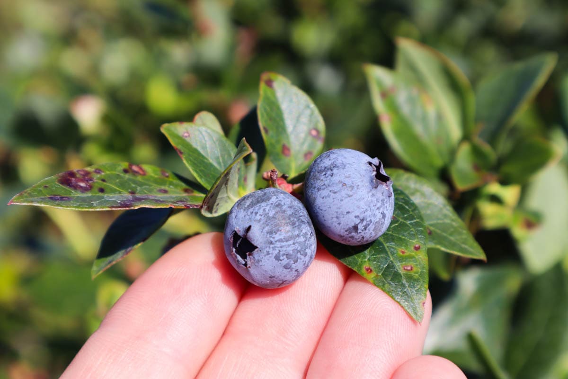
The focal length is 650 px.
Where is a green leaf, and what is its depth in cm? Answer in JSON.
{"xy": [113, 189], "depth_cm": 10.7}
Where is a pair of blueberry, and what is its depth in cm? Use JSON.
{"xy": [290, 227], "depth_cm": 10.7}
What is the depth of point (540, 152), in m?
0.13
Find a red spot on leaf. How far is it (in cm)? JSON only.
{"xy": [75, 181], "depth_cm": 10.6}
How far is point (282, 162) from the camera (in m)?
0.12
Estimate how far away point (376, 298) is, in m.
0.12
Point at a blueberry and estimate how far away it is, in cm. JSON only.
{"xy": [269, 238], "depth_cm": 10.7}
